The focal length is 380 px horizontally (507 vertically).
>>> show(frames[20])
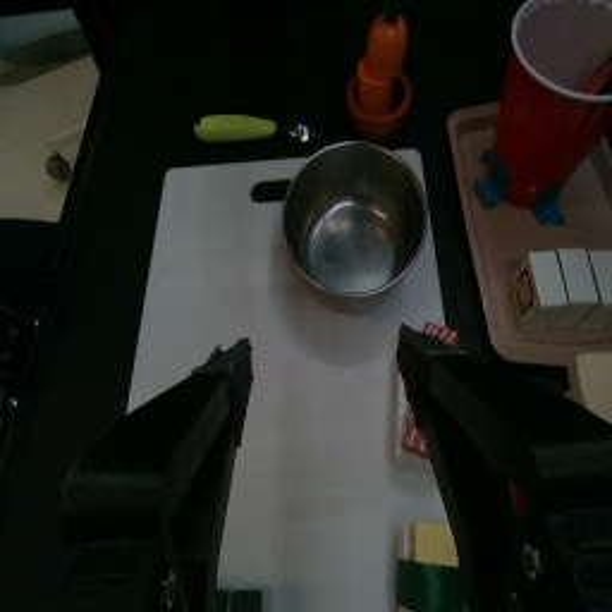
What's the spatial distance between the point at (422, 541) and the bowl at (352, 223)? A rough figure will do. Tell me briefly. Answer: The distance is about 22 cm.
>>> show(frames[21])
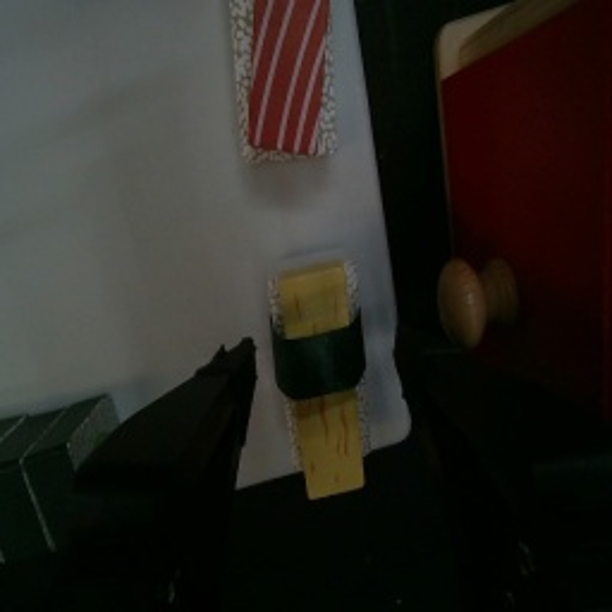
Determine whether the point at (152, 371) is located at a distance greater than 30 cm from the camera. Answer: no
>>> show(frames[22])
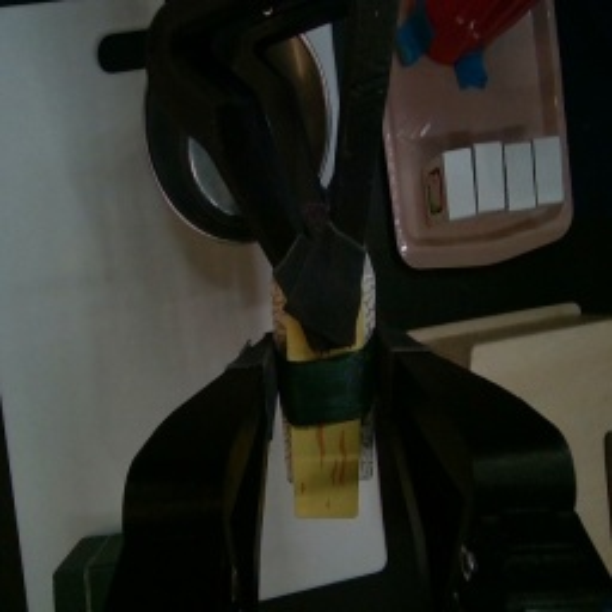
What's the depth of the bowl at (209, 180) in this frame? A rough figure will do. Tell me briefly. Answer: It's about 28 cm away.
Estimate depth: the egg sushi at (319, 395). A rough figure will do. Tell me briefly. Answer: Estimated at 12 cm.
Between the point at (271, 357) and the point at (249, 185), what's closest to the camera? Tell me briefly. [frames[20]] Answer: The point at (271, 357) is nearer.
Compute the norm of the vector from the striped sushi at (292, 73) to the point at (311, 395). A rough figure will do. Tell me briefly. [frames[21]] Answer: 9 cm or so.
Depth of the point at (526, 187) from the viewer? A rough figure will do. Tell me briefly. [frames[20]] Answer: That's 33 cm.
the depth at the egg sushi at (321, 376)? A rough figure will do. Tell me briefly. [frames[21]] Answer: 15 cm or so.
